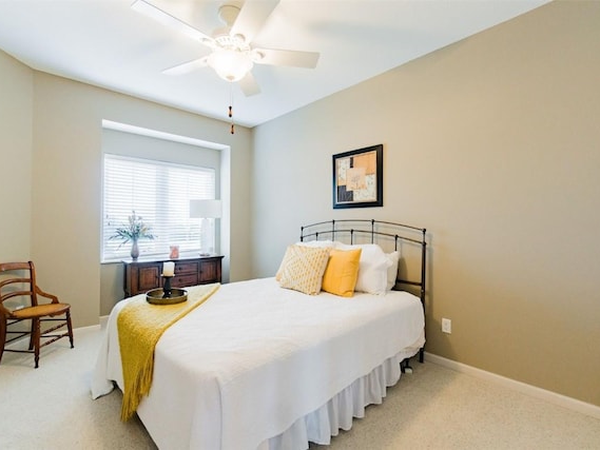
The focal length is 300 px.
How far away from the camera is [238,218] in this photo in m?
4.80

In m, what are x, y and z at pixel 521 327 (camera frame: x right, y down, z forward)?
(1.67, 0.77, 2.33)

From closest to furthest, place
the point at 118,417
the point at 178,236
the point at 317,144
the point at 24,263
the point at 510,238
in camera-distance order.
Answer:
the point at 118,417 → the point at 510,238 → the point at 24,263 → the point at 317,144 → the point at 178,236

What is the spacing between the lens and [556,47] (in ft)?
7.17

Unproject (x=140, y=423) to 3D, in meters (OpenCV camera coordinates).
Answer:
(-1.00, 1.24, 1.85)

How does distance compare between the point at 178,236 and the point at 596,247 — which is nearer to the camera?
the point at 596,247

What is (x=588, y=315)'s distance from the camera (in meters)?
2.06

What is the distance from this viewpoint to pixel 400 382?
7.95 feet

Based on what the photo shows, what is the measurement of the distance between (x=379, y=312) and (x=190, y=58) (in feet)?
9.28

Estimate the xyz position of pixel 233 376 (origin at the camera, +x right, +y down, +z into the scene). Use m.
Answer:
(-0.28, 0.64, 1.27)

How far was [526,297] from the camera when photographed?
2.30 metres

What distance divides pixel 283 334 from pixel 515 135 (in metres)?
2.27

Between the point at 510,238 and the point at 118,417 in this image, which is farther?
the point at 510,238

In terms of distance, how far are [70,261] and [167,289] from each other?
1861 mm

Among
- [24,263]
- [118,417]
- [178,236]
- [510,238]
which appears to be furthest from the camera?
[178,236]

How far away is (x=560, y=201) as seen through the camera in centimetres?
216

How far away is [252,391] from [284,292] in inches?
52.1

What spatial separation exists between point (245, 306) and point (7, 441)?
1509mm

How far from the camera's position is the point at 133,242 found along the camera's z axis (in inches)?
152

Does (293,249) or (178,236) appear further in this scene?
(178,236)

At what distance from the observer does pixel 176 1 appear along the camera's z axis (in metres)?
2.04

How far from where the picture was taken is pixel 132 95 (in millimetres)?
3663

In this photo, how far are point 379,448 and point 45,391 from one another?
2364mm
